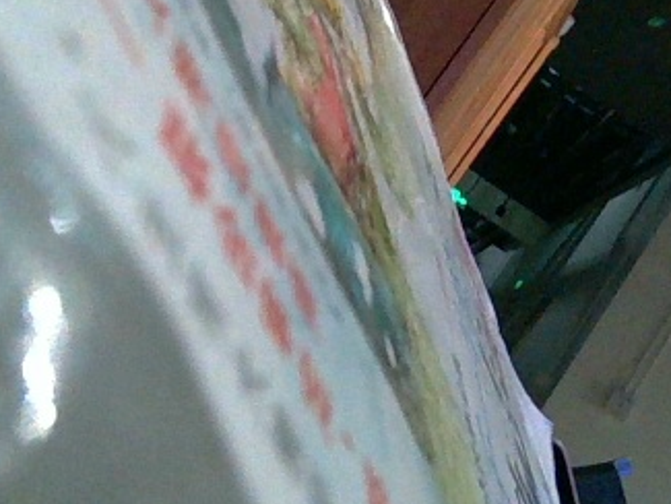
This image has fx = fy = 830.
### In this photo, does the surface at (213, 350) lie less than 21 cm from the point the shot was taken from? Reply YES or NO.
YES

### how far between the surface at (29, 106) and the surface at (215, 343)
2.9 cm

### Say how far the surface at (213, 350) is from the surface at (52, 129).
2.7 cm

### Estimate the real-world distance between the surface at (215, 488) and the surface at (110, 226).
2.6 cm

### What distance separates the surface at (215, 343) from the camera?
8.5 cm

